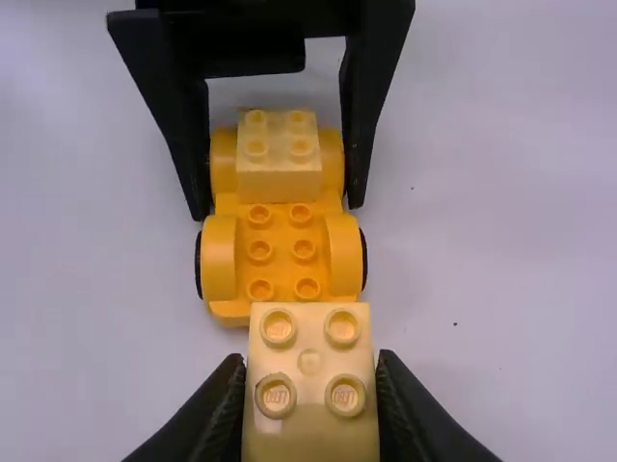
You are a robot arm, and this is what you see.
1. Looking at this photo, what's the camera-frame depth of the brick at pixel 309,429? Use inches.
3.3 in
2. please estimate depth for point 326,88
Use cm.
23.3 cm
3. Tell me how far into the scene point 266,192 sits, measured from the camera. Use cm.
14.6 cm
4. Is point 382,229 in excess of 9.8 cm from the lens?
yes
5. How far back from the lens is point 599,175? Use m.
0.206 m
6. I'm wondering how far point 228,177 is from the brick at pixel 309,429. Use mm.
100 mm
